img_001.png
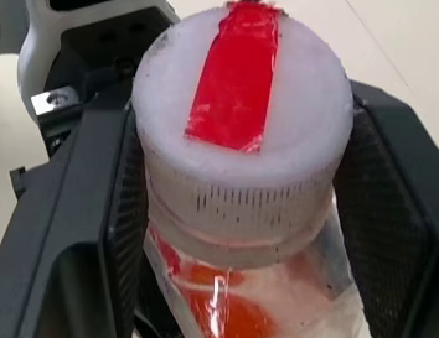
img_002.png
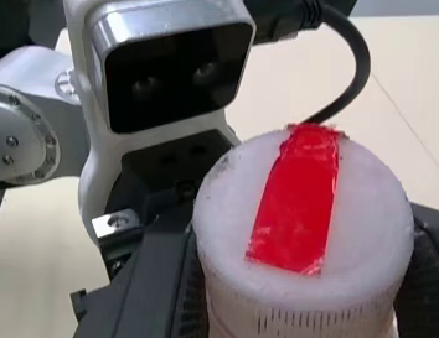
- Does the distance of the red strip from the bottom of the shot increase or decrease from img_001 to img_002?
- Decrease.
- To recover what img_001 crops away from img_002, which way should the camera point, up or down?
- Up.
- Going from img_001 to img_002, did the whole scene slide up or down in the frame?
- Down.
